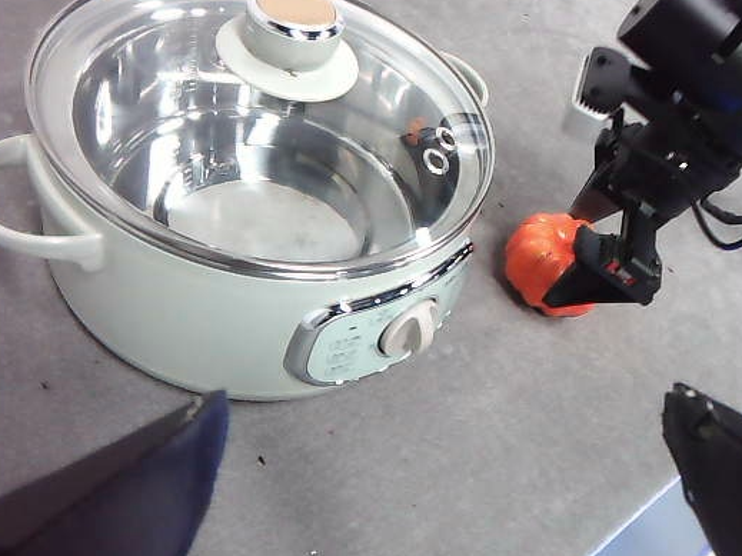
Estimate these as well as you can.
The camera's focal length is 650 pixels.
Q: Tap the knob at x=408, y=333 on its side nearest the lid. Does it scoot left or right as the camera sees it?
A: Right
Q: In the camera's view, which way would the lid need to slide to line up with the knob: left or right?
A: Right
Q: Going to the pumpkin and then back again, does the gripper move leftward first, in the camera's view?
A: No
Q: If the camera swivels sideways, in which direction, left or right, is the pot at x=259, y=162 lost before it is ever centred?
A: Right
